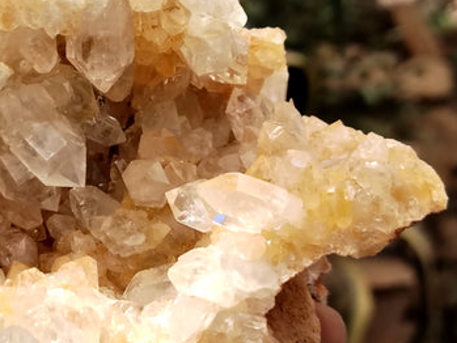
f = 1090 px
**Question:** Which is nearest the camera out of pixel <235, 301> and pixel <267, 89>?
**Answer:** pixel <235, 301>

**Question:** Along the viewing direction, how far away is the pointed quartz crystal near <235, 204>? Measure in centimeters. Just the number.
**Answer:** 21.5

**Question:** Depth estimate for pixel <360, 144>, please. Measure in centimeters. Just the number.
**Answer:** 22.7

**Question:** Report the depth value at pixel <206, 314>. Measure in centimeters. Just the number.
**Answer:** 20.6

**Question:** Based on this photo, what's the distance between pixel <235, 301> and the pointed quartz crystal near <235, 204>? Measure in centimeters. Just the number.
**Answer:** 2.0

**Question:** Distance of pixel <206, 314> relative to pixel <267, 89>? Measure in centimeters. Just the number.
**Answer:** 6.3

